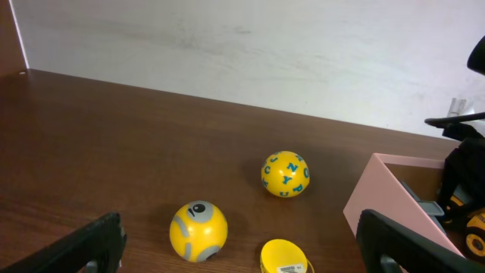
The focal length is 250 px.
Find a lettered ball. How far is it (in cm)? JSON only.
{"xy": [285, 173], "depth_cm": 31.9}
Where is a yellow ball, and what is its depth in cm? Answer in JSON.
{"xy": [199, 223], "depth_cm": 22.7}
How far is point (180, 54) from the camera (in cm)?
57.3
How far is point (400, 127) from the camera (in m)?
0.626
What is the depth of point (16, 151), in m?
0.352
